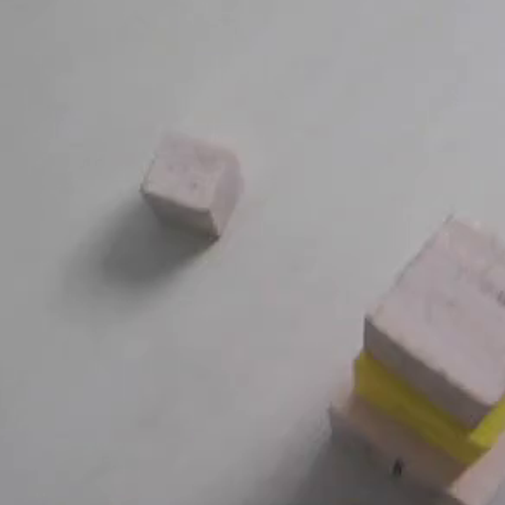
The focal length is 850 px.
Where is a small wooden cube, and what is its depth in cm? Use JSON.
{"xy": [196, 180], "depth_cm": 44.9}
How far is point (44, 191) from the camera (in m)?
0.492
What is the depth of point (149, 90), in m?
0.507
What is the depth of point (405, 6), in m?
0.519
